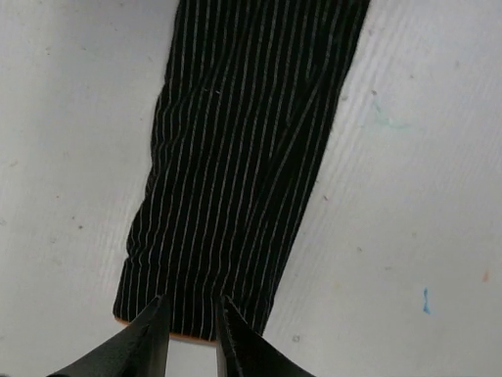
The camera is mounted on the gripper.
The TCP must translate sideways to align with the black cloth at [257, 68], by 3.1 centimeters to the right.
